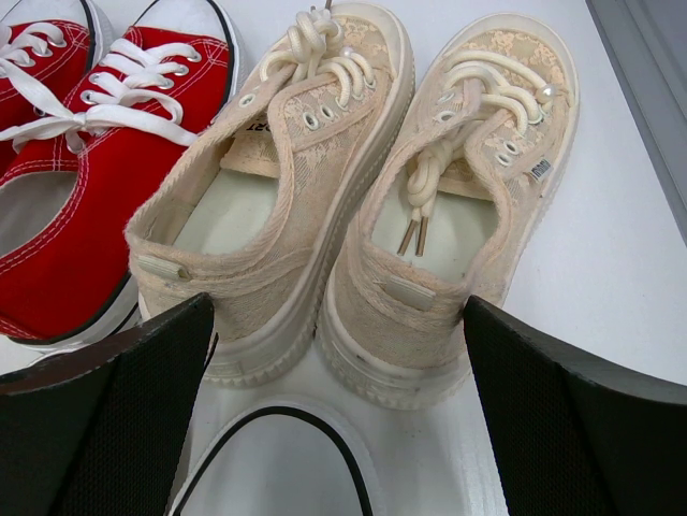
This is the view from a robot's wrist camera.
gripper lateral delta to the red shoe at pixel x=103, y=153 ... Left 4.3 inches
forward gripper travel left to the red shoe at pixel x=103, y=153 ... 3.1 inches
